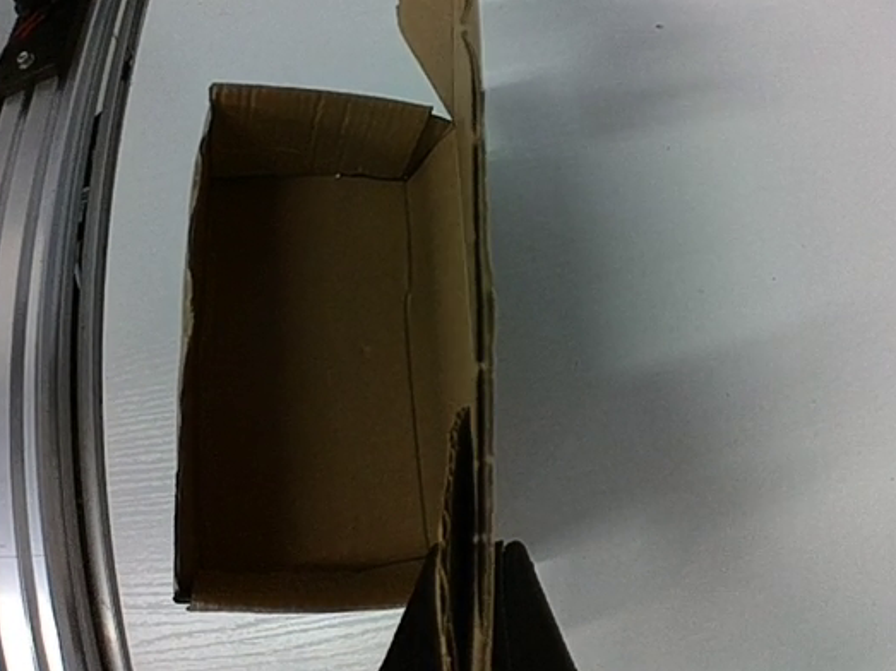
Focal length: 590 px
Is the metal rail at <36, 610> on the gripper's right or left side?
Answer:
Left.
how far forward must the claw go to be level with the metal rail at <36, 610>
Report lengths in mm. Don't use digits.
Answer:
Thirty-five millimetres.
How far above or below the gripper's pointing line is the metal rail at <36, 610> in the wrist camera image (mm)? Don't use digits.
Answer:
One hundred thirty millimetres down.
